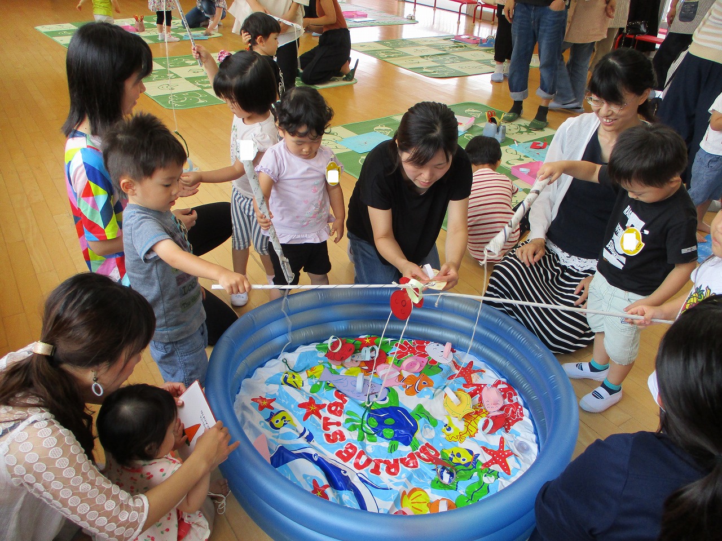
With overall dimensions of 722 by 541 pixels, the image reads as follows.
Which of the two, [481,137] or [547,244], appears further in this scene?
[481,137]

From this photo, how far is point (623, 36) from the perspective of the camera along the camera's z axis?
463 centimetres

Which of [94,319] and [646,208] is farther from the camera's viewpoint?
[646,208]

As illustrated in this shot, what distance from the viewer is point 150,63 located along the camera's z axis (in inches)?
58.4

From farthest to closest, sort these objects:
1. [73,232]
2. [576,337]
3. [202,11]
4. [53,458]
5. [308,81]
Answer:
[202,11] → [308,81] → [73,232] → [576,337] → [53,458]

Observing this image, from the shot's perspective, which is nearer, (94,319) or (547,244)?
(94,319)

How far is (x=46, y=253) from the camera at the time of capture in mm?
2375

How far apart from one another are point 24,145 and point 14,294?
1.79m

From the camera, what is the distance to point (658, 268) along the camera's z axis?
1.53 metres

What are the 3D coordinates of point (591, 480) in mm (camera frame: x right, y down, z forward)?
(382, 347, 834)

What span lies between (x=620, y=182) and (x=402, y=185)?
670mm

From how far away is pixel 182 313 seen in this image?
4.66 feet

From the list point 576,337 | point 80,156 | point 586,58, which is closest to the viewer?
point 80,156

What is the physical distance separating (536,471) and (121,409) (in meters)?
1.00

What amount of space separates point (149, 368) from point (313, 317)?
0.62 m

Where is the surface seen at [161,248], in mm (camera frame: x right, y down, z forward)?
(-495, -54, 1249)

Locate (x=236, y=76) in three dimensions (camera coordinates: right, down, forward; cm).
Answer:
(-43, -67, 175)

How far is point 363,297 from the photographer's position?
1.97 m

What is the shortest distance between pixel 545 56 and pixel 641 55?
216 cm

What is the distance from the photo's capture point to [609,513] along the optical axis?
0.80 metres

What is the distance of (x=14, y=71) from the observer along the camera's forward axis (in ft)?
15.3

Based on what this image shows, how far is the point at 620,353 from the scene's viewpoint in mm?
1631

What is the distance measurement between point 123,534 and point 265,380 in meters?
0.79
